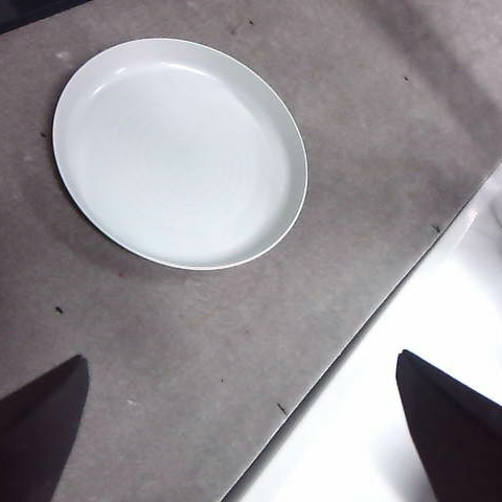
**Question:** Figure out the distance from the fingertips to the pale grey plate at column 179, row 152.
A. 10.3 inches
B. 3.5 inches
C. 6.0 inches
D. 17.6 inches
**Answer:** A

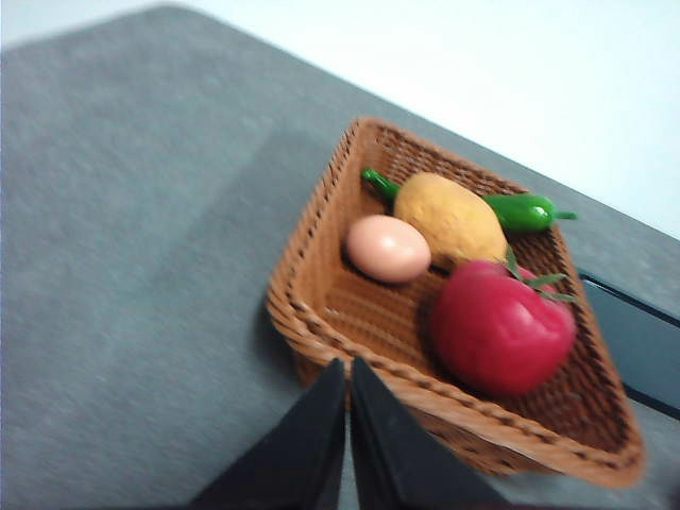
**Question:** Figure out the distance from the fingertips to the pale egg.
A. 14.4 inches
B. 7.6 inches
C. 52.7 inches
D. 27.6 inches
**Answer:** B

